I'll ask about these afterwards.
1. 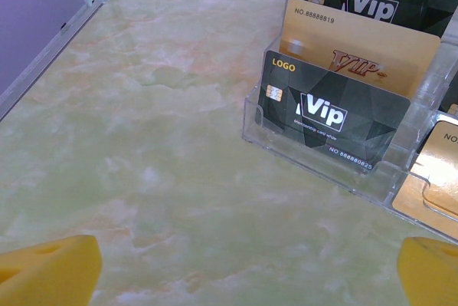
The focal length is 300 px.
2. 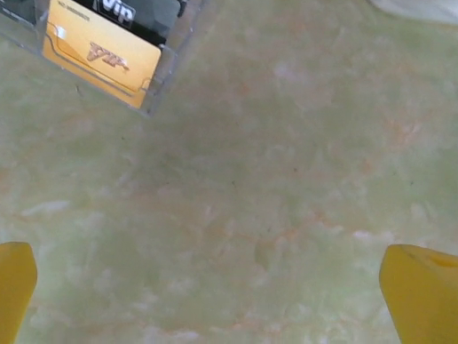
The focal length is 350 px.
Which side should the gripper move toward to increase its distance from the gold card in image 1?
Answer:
Left.
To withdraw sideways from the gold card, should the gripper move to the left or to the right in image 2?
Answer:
Right.
